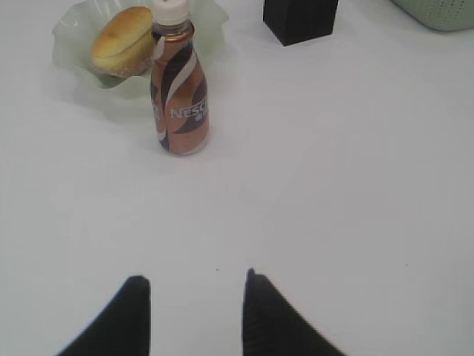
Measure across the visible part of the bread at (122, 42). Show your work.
True size ~ 8.2 cm
Endpoints: (122, 12), (122, 76)
Size in the image = 76 - 12 = 64 px
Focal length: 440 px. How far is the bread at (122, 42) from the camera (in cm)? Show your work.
Depth = focal length * true size / size in the image = 440 * 8.2 / 64 = 56.4 cm
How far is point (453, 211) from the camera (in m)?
0.413
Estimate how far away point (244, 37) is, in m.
0.612
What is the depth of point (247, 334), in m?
0.112
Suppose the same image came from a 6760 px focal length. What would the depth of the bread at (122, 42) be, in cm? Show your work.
Depth = focal length * true size / size in the image = 6760 * 8.2 / 64 = 866.1 cm
